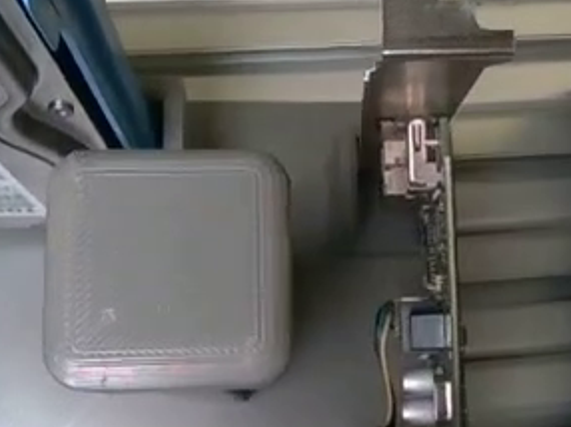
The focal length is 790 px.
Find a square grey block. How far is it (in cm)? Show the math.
Position in the image: (168, 244)
Opposite edges: (46, 271), (290, 271)
Apparent size = 290 - 46 = 244 px
Physical size ≈ 2.8 cm
Distance from the camera = focal length · physical size / apparent size = 790 · 2.8 / 244 = 9.1 cm
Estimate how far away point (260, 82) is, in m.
0.250
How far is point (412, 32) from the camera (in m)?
0.112
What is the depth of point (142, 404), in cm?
22.3
